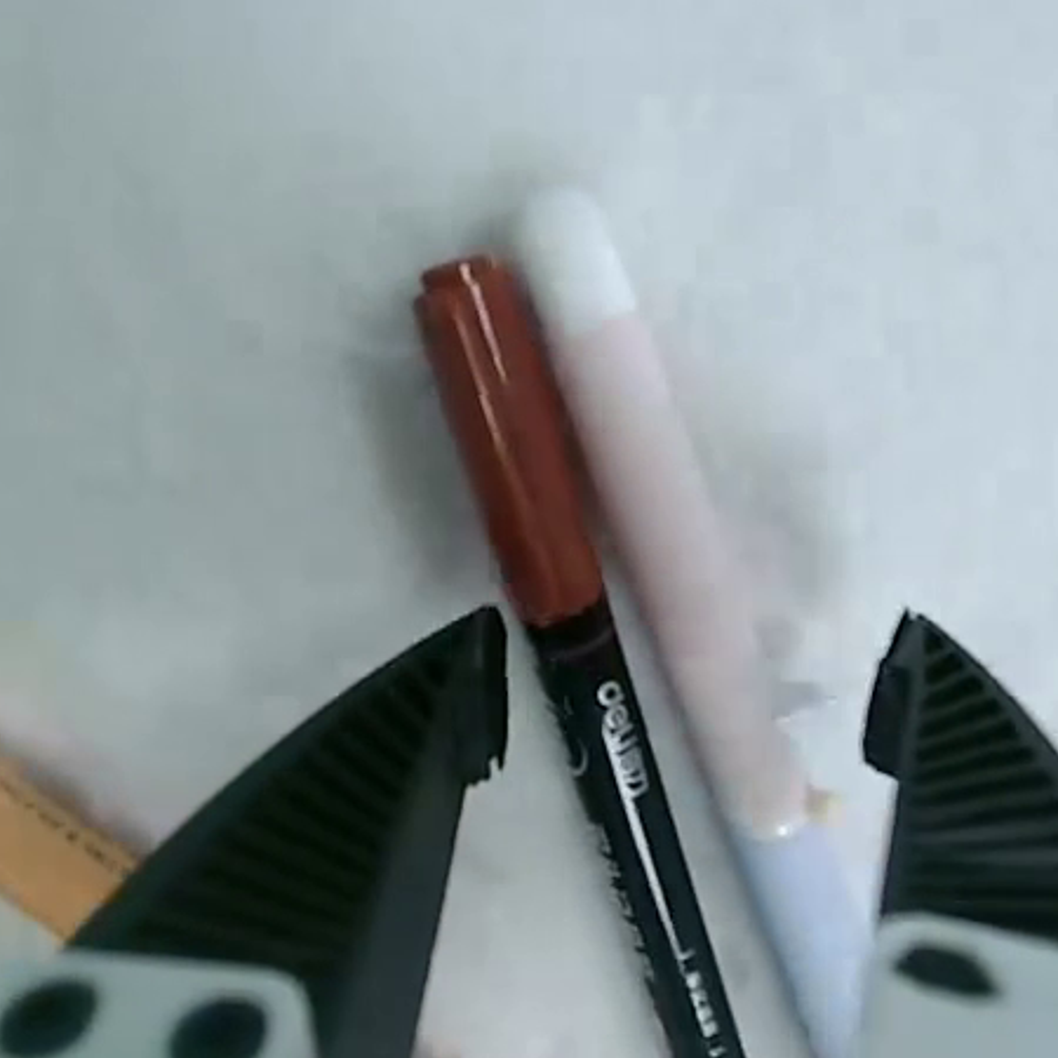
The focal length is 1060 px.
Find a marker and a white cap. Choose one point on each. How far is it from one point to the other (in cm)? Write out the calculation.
Marker: at (628, 431), depth ≈ 14.0 cm
White cap: at (560, 238), depth ≈ 13.4 cm
Offset across the image ≈ 2.5 cm
Depth offset = 14.0 − 13.4 = 0.6 cm
Total distance = √(offset across the image² + depth offset²) = √(2.5² + 0.6²) = 2.6 cm
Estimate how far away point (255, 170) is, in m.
0.129
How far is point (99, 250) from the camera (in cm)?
13.0
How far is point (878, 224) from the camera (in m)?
0.136
